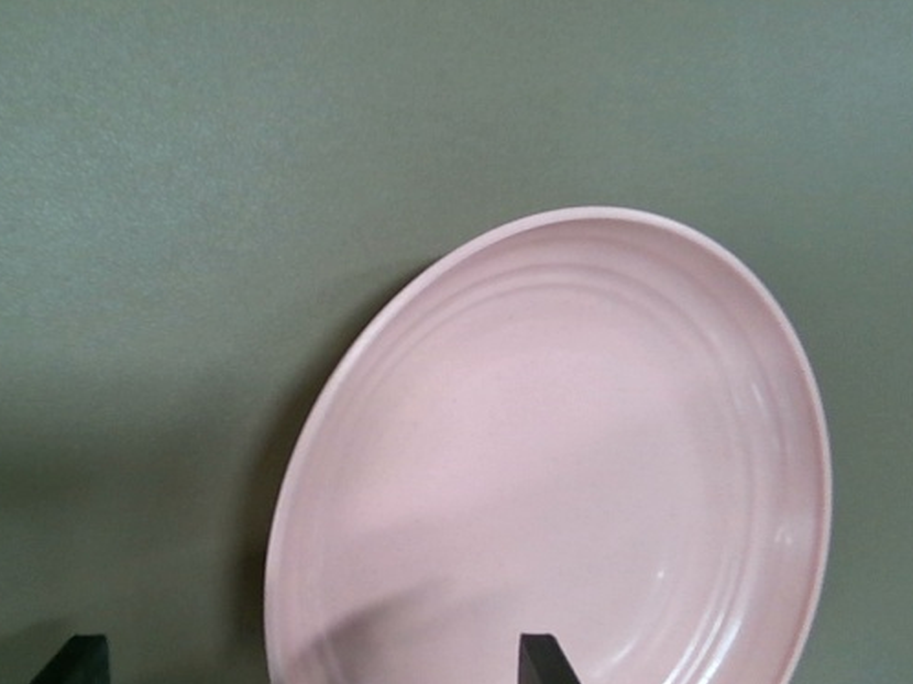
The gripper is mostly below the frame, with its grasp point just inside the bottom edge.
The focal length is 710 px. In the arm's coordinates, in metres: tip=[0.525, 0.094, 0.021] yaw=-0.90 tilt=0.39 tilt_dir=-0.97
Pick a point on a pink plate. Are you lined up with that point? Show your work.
Pink plate: pixel (567, 441)
Where the gripper would land: (298, 629)
Error right in the picture ≈ 0.093 m
Error up in the picture ≈ 0.036 m
Picture right, in the arm's axes = (cos(yaw), sin(yaw)) = (cos(-0.90), sin(-0.90)) = (0.622, -0.783)
Picture up, in the arm's axes = (-sin(yaw), cos(yaw)) = (0.783, 0.622)
Move = error right · picture right + error up · picture up = 0.093 · (0.622, -0.783) + 0.036 · (0.783, 0.622) = (0.086, -0.050) m
New position = tip + move = (0.525, 0.094) + (0.086, -0.050) = (0.611, 0.044) m
Length of the move = √(0.086² + (-0.050)²) = 0.099 m
Lined up (within 0.02 m)? 0.099 ≥ 0.02, so no
